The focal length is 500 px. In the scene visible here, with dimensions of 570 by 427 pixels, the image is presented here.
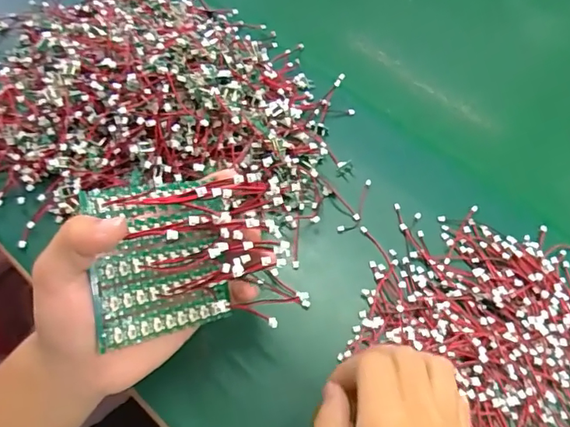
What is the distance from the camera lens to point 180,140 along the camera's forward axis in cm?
36.2

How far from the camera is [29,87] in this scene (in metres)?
0.420

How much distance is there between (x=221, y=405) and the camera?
1.080 feet

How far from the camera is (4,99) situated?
1.371 feet

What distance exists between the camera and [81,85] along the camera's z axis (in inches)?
14.93

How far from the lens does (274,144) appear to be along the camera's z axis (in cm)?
38.2

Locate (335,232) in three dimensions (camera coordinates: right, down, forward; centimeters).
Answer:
(3.9, 1.5, 38.4)

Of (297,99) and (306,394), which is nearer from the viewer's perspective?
(306,394)

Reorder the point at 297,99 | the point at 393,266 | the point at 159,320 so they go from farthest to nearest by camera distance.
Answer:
the point at 297,99, the point at 393,266, the point at 159,320

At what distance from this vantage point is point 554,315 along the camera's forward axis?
0.340 meters

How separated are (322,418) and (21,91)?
350 mm

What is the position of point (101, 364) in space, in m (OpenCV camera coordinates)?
(-0.102, 0.084, 0.276)

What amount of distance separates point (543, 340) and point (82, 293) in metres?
0.294

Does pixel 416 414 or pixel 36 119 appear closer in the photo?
pixel 416 414

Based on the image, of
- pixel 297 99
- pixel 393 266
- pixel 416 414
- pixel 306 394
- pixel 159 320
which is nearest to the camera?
pixel 416 414

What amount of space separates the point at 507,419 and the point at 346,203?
0.186 metres

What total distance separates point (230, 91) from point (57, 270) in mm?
185

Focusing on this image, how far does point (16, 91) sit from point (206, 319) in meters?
0.267

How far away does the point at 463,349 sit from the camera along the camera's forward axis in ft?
1.076

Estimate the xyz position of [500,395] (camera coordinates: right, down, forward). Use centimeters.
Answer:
(13.8, 11.7, 31.8)

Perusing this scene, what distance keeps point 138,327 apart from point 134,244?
47 millimetres

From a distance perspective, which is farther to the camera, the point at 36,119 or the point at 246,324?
the point at 36,119

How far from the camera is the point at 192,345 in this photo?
34.3cm
